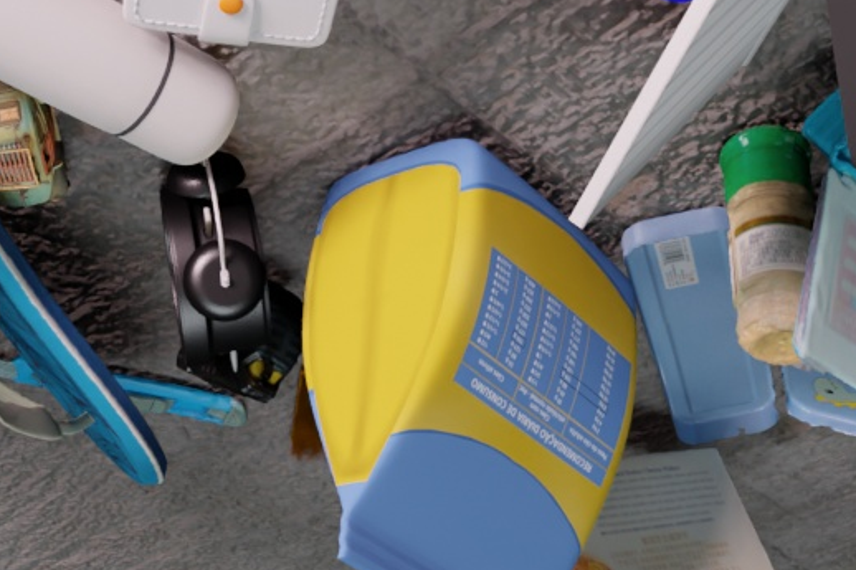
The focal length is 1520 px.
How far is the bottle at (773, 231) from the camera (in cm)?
69.0
